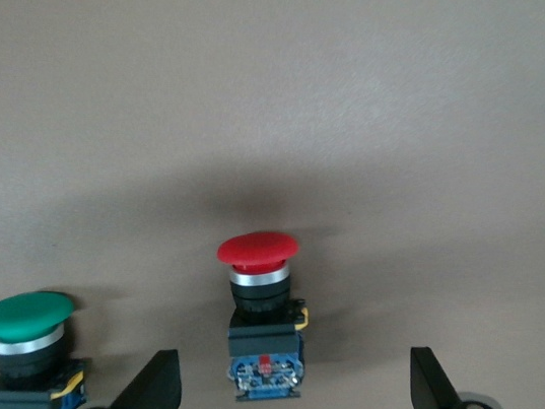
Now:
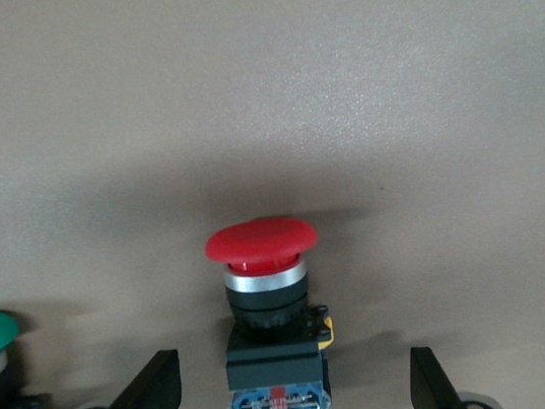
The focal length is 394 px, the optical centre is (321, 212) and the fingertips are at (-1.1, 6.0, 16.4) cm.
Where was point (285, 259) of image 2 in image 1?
[274, 263]
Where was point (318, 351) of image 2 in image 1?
[295, 331]
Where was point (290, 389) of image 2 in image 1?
[274, 357]
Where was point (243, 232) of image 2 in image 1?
[244, 243]
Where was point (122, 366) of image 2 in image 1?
[147, 339]
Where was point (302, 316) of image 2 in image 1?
[285, 305]
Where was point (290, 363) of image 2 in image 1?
[274, 339]
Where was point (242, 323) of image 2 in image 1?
[240, 308]
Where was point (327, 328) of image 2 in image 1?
[302, 315]
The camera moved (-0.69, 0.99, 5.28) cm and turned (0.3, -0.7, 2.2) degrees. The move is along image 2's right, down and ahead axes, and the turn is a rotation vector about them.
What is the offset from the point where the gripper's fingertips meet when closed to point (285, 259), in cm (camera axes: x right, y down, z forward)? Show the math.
In image 1: (274, 263)
Lens distortion: small
Without the rotation = (274, 263) rotated by (-0.3, 0.7, -2.2) degrees = (281, 267)
Parallax in y = 267 − 259 = 8 px, too small to triangulate
Depth ≈ 14.4 cm
Right of the camera = (x − centre x) × depth / focal length = (285 − 321) × 14.4 / 394 = -1.3 cm
Down from the camera = (y − centre y) × depth / focal length = (259 − 212) × 14.4 / 394 = 1.7 cm
From the fingertips = (right, down, depth) − fingertips = (-1.3, 1.7, 14.4) − (-1.1, 6.0, 16.4) = (-0.2, -4.3, -2.0) cm
Is that point where the fingertips would close? no
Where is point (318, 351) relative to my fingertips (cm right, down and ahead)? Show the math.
In image 1: (295, 331)
Lens distortion: small
Without the rotation = (295, 331) rotated by (-0.3, 0.7, -2.2) degrees = (304, 334)
Parallax in y = 334 − 351 = -17 px
Pixels from centre = 334 − 212 = 122 px
Depth = (focal length × move down − pixels from centre × move ahead) / parallax = (394 × 0.99 − 122 × 5.28) / (-17) = (390.06 − 644.16) / (-17) = -254.1 / (-17) = 14.9 cm
Right of the camera = (x − centre x) × depth / focal length = (318 − 321) × 14.9 / 394 = -0.1 cm
Down from the camera = (y − centre y) × depth / focal length = (351 − 212) × 14.9 / 394 = 5.3 cm
From the fingertips = (right, down, depth) − fingertips = (-0.1, 5.3, 14.9) − (-1.1, 6.0, 16.4) = (1.0, -0.7, -1.5) cm
Is that point where the fingertips would close? yes
